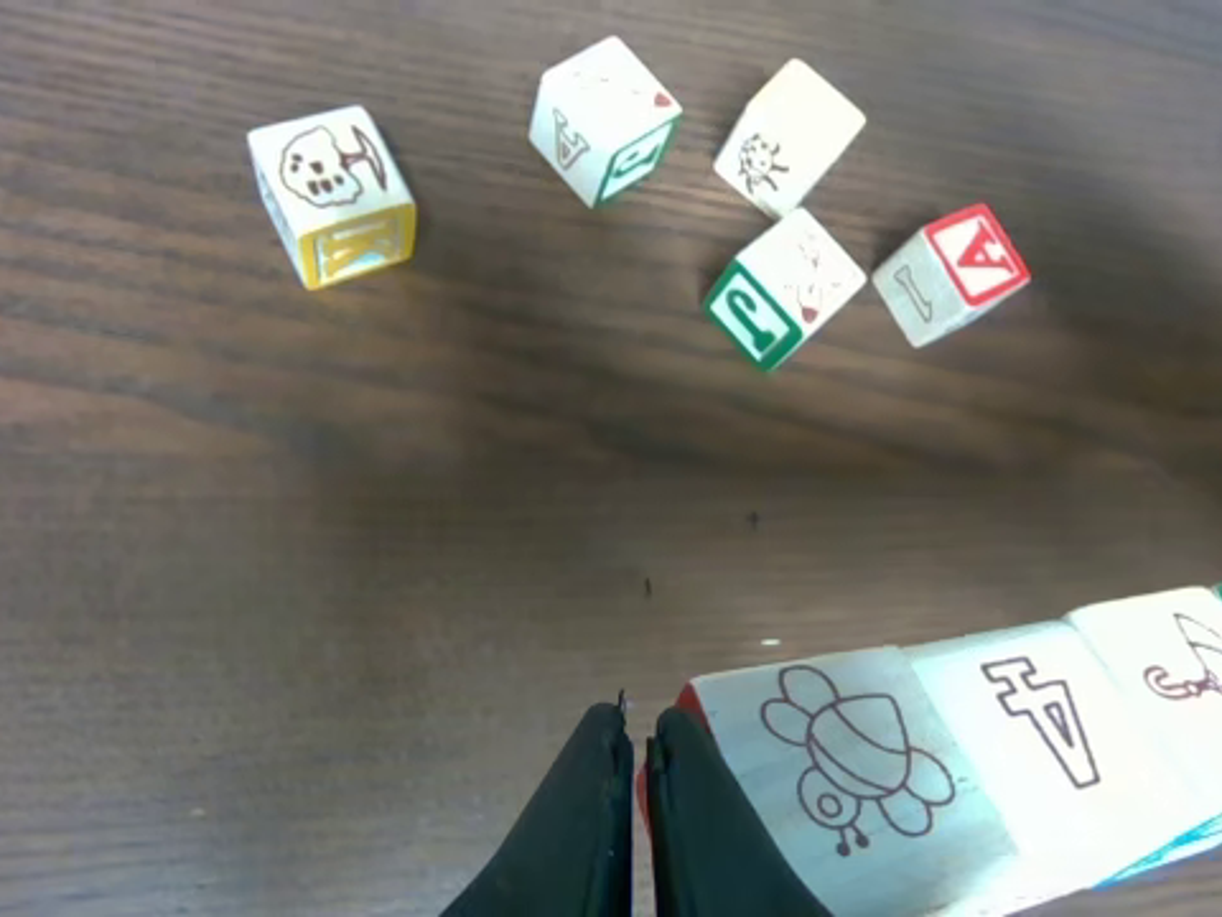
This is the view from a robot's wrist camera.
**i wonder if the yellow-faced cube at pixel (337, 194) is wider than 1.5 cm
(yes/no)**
Yes.

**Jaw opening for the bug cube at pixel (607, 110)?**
~4.0 cm.

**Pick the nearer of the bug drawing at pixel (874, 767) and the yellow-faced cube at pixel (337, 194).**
The bug drawing.

